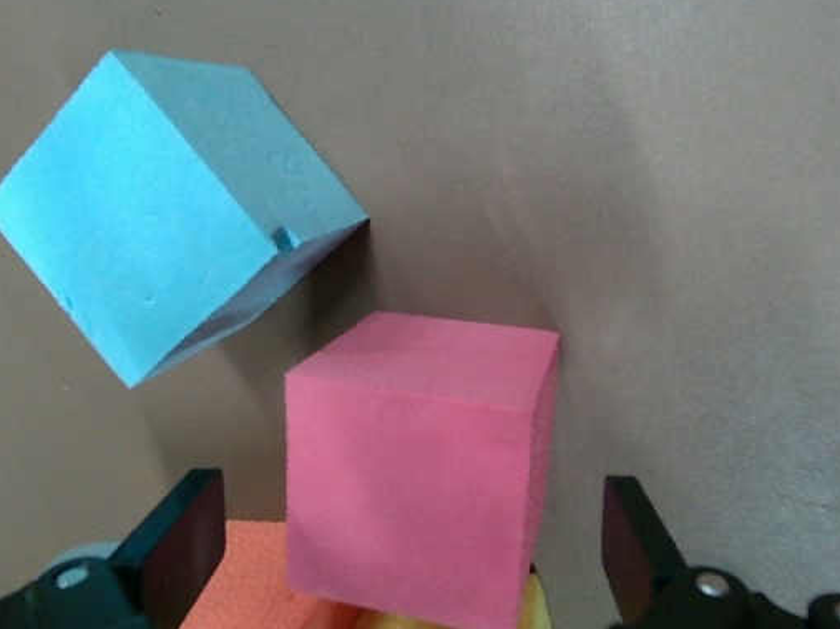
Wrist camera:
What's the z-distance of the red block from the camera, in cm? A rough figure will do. The red block sits about 15 centimetres away.
